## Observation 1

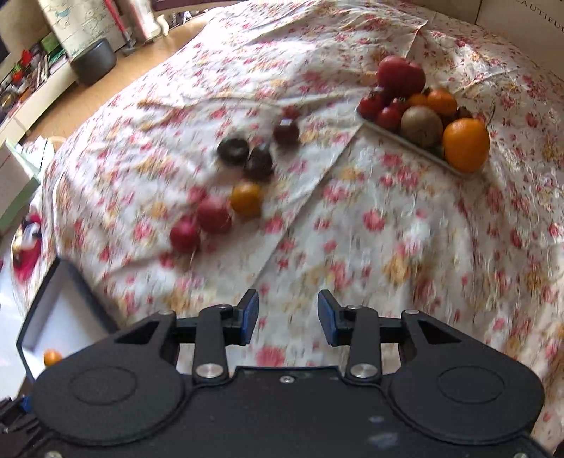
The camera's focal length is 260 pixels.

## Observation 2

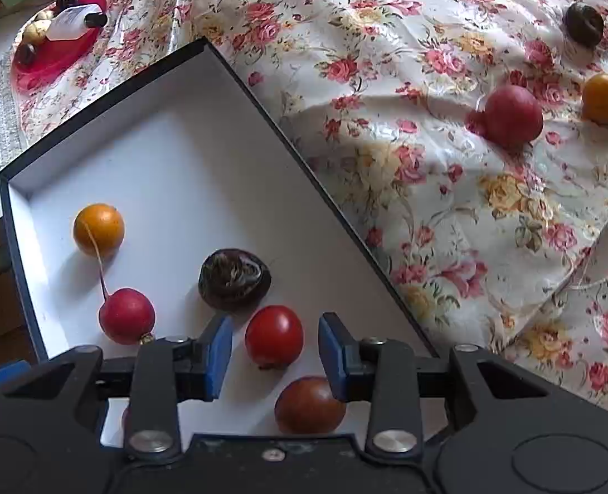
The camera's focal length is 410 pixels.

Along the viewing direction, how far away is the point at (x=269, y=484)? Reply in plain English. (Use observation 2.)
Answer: The distance from the camera to the point at (x=269, y=484) is 5.1 cm.
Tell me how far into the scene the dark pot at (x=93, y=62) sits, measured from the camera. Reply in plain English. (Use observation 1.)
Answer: The camera is separated from the dark pot at (x=93, y=62) by 132.1 cm.
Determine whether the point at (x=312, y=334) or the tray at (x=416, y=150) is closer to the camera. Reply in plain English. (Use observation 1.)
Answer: Between the point at (x=312, y=334) and the tray at (x=416, y=150), the one that comes first in depth is the point at (x=312, y=334).
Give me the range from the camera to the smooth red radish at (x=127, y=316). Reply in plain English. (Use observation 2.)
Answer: The estimated depth of the smooth red radish at (x=127, y=316) from the camera is 23.5 cm.
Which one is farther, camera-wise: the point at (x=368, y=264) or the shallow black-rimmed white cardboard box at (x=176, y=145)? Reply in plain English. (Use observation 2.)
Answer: Of the point at (x=368, y=264) and the shallow black-rimmed white cardboard box at (x=176, y=145), the more distant from the viewpoint is the shallow black-rimmed white cardboard box at (x=176, y=145).
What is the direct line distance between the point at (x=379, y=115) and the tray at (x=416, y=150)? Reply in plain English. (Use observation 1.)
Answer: Between the point at (x=379, y=115) and the tray at (x=416, y=150), the distance is 6.6 cm.
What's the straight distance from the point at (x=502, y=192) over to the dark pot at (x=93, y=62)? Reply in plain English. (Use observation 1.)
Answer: The point at (x=502, y=192) and the dark pot at (x=93, y=62) sit about 249.5 cm from each other.
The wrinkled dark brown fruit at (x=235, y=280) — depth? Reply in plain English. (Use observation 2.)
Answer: From where the picture was taken, the wrinkled dark brown fruit at (x=235, y=280) is about 24.4 cm away.
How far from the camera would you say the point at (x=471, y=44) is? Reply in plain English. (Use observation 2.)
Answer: The estimated depth of the point at (x=471, y=44) from the camera is 26.1 cm.
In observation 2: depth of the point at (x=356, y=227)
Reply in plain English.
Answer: In camera coordinates, the point at (x=356, y=227) has a depth of 25.8 cm.
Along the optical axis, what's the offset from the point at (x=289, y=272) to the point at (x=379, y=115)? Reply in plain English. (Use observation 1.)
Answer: Taking the point at (x=289, y=272) as the reference, the point at (x=379, y=115) is farther away by 4.6 cm.
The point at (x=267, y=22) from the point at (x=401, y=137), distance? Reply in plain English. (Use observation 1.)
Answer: As the crow flies, the point at (x=267, y=22) to the point at (x=401, y=137) is 51.7 cm.
